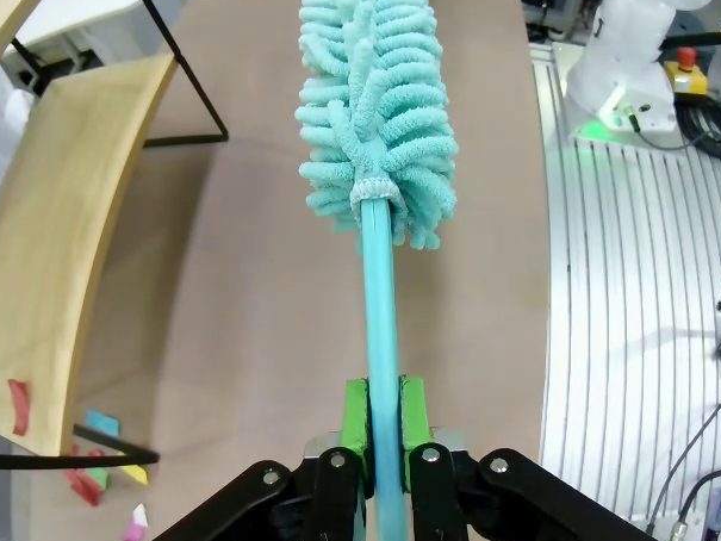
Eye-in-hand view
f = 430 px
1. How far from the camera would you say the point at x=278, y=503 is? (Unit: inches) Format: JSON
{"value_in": 3.7}
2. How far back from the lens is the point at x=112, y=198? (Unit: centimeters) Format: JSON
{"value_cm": 32.9}
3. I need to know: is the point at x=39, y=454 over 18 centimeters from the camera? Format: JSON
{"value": true}
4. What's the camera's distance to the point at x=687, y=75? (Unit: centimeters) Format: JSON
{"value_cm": 58.3}
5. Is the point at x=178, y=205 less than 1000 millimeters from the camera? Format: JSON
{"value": true}
